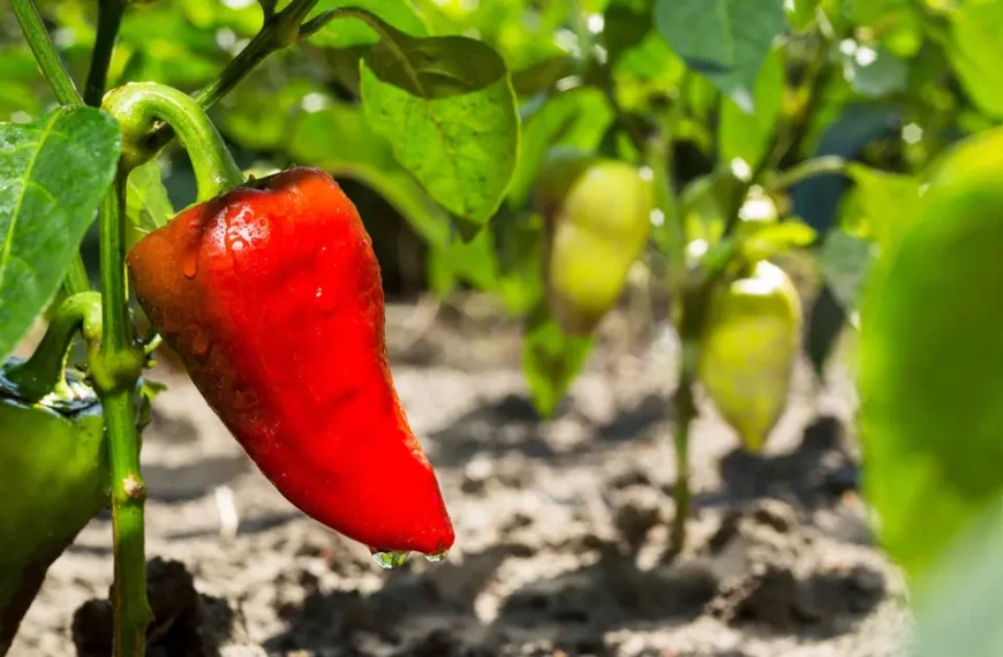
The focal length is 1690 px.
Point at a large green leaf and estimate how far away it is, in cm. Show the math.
Location: (444, 115)
Opposite edges: (389, 25), (497, 208)
Size in the image = sqrt((497 - 389)**2 + (208 - 25)**2) = 212 px
Physical size ~ 6.4 cm
Depth = focal length * physical size / size in the image = 1690 * 6.4 / 212 = 51.0 cm
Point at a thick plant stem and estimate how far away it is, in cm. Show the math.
Location: (684, 417)
Opposite edges: (677, 553), (695, 291)
Size in the image = sqrt((695 - 677)**2 + (553 - 291)**2) = 263 px
Physical size ~ 10.8 cm
Depth = focal length * physical size / size in the image = 1690 * 10.8 / 263 = 69.4 cm
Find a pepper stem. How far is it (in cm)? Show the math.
Location: (185, 123)
Opposite edges: (112, 90), (242, 183)
Size in the image = sqrt((242 - 112)**2 + (183 - 90)**2) = 160 px
Physical size ~ 3.9 cm
Depth = focal length * physical size / size in the image = 1690 * 3.9 / 160 = 41.2 cm
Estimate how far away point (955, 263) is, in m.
0.280
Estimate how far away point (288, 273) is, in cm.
40.8
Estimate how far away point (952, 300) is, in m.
0.281
